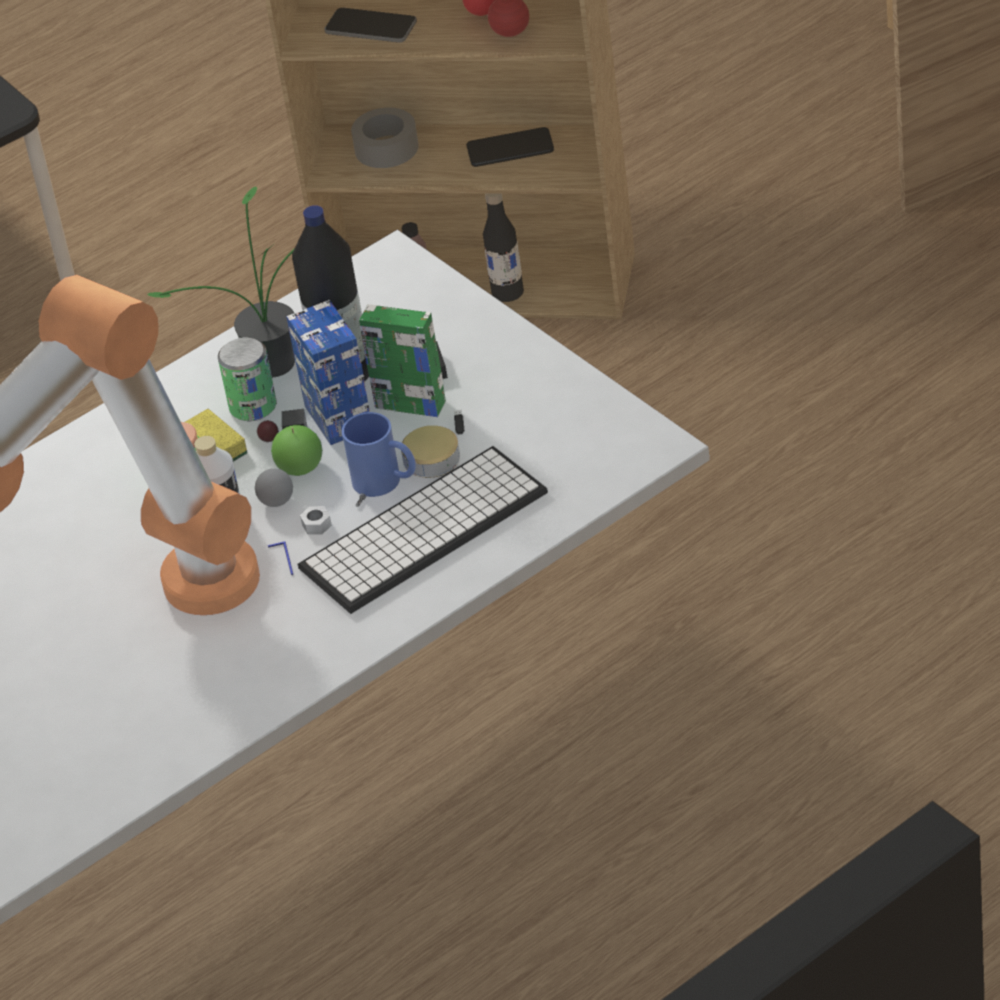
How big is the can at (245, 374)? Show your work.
Actual size ≈ 12.6 cm
Edges: (238, 338), (255, 419)
Size in pixels = √((255 - 238)² + (419 - 338)²) = 83 px
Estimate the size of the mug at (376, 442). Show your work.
Actual size ≈ 12.1 cm
Edges: (371, 412), (387, 493)
Size in pixels = √((387 - 371)² + (493 - 412)²) = 83 px
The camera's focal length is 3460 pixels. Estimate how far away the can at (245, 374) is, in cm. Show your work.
Depth = focal length · actual size / size in pixels = 3460 · 12.6 / 83 = 525.3 cm
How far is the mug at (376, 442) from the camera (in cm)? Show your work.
Depth = focal length · actual size / size in pixels = 3460 · 12.1 / 83 = 504.4 cm
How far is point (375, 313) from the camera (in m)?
5.101
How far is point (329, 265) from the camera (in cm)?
509.6
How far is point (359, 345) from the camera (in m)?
5.216
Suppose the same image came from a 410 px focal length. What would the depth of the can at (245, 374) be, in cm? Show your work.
Depth = focal length · actual size / size in pixels = 410 · 12.6 / 83 = 62.2 cm
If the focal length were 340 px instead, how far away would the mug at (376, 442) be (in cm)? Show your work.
Depth = focal length · actual size / size in pixels = 340 · 12.1 / 83 = 49.6 cm
